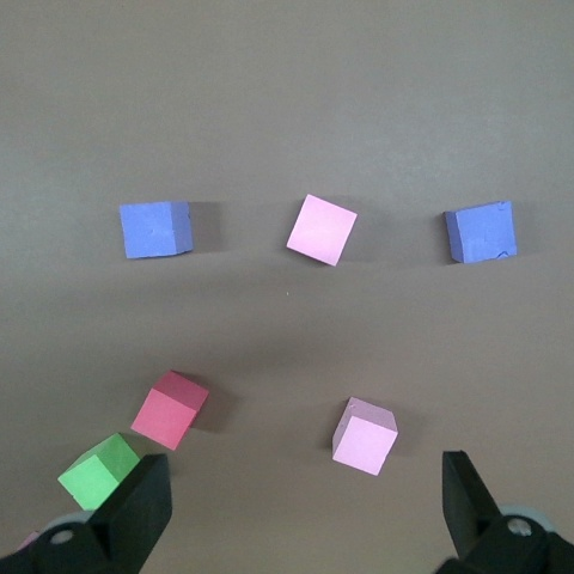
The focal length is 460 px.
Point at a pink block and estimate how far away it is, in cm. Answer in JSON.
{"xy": [365, 437], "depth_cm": 54.6}
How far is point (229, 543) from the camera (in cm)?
63.7
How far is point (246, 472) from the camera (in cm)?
62.0
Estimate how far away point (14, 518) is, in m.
0.632
